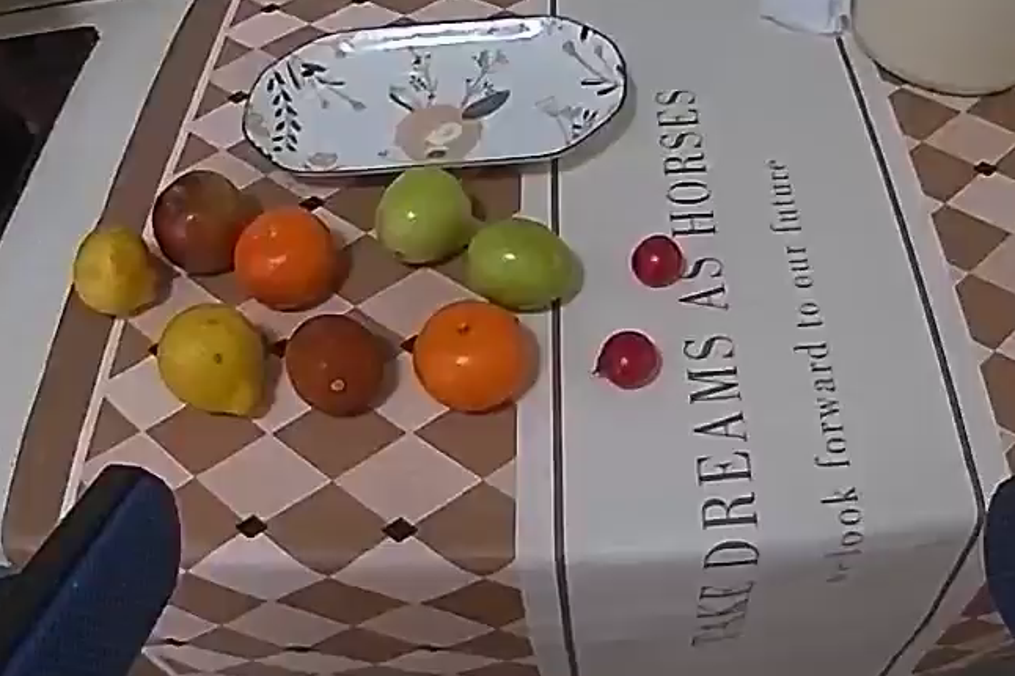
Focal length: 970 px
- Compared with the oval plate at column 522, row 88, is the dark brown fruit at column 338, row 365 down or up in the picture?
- Down.
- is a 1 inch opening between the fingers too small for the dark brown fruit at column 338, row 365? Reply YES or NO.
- YES.
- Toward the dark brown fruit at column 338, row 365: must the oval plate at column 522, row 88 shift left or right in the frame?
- Left.
